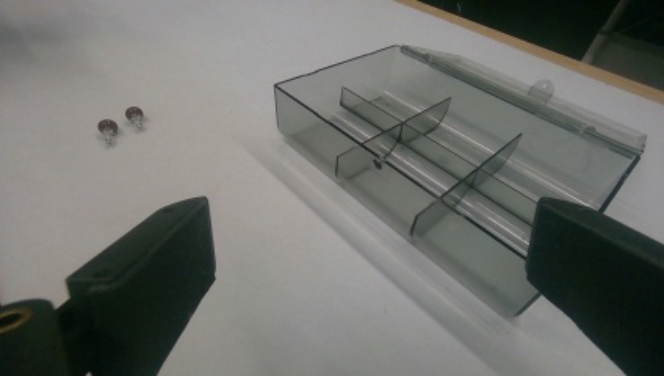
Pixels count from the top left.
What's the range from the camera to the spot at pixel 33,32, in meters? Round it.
~0.34 m

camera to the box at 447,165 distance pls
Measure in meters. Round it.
~0.22 m

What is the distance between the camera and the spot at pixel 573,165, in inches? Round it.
~9 in

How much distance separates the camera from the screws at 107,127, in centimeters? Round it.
~23 cm

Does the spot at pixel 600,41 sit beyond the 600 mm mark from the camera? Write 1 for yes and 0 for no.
1

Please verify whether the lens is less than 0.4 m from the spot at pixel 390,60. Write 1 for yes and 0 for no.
1

